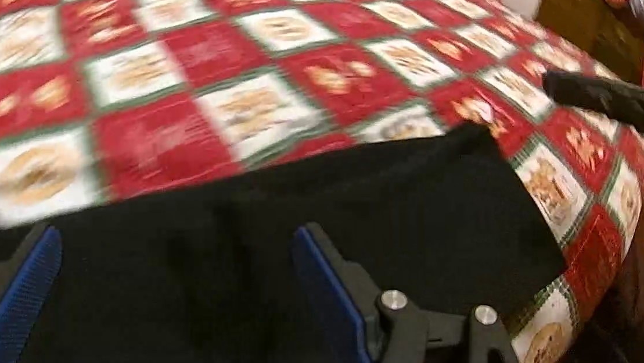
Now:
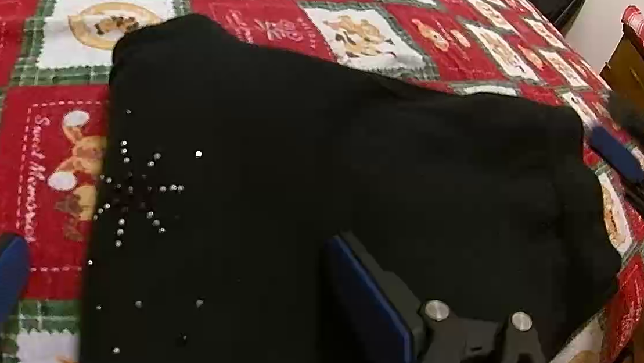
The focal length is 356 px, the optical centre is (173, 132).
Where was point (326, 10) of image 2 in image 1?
[221, 92]
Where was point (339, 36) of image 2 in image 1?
[233, 119]
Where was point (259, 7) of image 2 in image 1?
[158, 112]
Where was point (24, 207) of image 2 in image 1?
hidden
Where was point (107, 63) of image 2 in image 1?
[36, 216]
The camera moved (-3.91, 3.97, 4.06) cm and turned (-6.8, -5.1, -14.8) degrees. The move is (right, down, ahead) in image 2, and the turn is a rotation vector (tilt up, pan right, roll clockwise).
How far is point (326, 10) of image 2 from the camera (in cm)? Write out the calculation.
Same point in image 1: (221, 92)
Lens distortion: too large to triangulate
Estimated depth ≈ 23.8 cm
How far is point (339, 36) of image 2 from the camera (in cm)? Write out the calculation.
Same point in image 1: (233, 119)
Lens distortion: too large to triangulate
Estimated depth ≈ 21.6 cm
